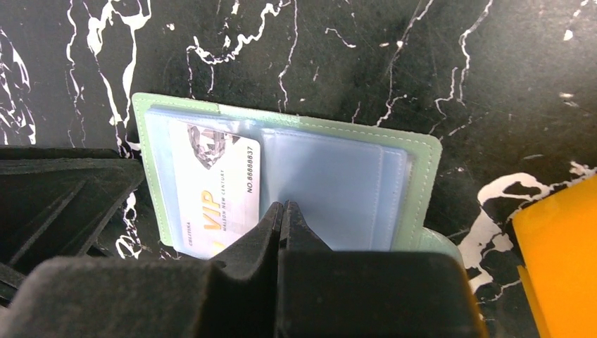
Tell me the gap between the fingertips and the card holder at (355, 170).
About 0.041 m
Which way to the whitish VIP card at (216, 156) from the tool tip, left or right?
Left
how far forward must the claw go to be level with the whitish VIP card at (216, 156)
About 0.022 m
